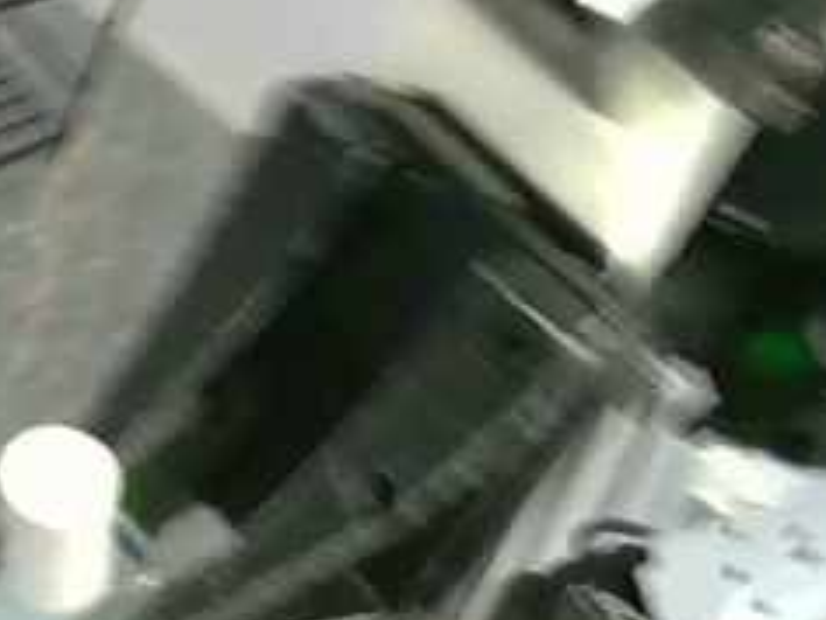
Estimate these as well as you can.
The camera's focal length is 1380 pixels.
Input: If y increases upward from the bottom of the image, is the y of the white cap at [61, 481] minus the y of the small bottle at [75, 576] negative or positive?
Output: positive
Input: Turn this picture through a full turn: is the small bottle at [75, 576] then on the left or right of it?
Output: left
